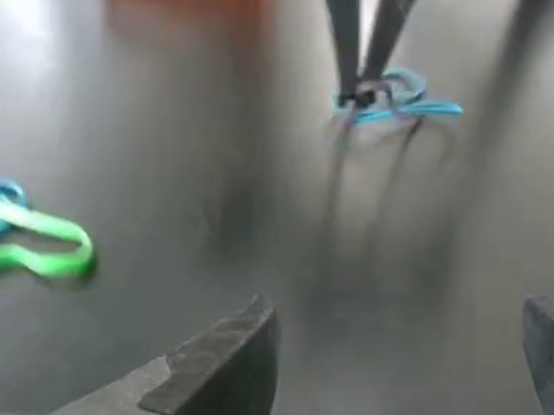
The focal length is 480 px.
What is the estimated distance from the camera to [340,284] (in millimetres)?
196

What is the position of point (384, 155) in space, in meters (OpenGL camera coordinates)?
(0.058, 0.028, -0.254)

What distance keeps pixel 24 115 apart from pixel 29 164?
0.039m

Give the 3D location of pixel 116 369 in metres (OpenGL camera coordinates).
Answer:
(-0.054, -0.056, -0.174)

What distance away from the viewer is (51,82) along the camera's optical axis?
11.56 inches

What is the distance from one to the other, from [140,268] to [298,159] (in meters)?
0.094

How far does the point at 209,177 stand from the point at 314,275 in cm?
7.6

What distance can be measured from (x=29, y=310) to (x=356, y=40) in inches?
6.02

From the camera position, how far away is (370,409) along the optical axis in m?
0.158

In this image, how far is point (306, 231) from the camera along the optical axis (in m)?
0.217

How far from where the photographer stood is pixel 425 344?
176 mm

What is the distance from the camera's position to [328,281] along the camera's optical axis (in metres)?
0.198

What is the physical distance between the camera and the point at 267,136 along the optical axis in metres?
0.264

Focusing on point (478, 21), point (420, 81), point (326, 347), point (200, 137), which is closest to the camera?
point (326, 347)

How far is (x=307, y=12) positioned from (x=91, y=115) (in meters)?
0.174

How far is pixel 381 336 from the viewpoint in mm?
178

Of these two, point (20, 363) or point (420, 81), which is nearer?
point (20, 363)

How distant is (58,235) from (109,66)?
0.428ft

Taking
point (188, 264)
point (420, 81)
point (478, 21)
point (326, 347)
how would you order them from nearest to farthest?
point (326, 347)
point (188, 264)
point (420, 81)
point (478, 21)

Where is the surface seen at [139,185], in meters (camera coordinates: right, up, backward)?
(-0.062, 0.010, -0.239)

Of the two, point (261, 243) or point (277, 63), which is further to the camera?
point (277, 63)

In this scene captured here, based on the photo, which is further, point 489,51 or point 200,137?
point 489,51

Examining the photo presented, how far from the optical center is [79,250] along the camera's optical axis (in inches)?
8.38
